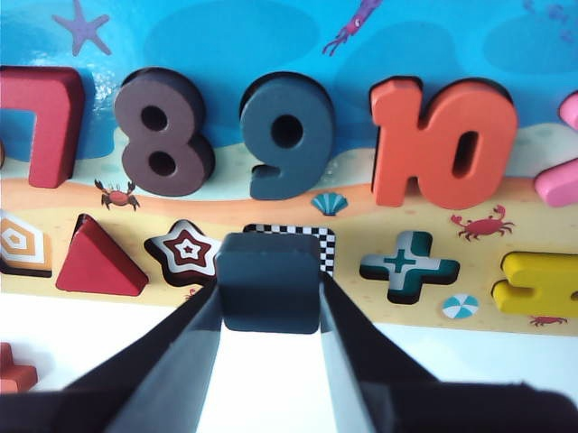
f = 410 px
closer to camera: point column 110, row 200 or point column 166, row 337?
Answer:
point column 166, row 337
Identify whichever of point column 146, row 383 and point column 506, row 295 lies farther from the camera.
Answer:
point column 506, row 295
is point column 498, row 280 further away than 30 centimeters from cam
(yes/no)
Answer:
no
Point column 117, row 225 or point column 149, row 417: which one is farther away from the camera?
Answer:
point column 117, row 225
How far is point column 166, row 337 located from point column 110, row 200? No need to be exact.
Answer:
about 9 centimeters
